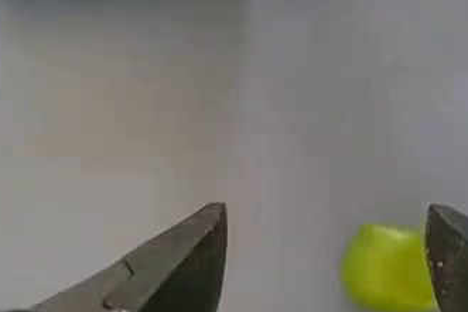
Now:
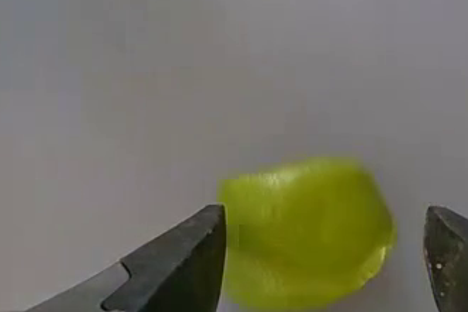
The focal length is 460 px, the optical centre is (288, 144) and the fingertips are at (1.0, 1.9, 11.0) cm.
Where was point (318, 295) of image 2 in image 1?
[407, 306]
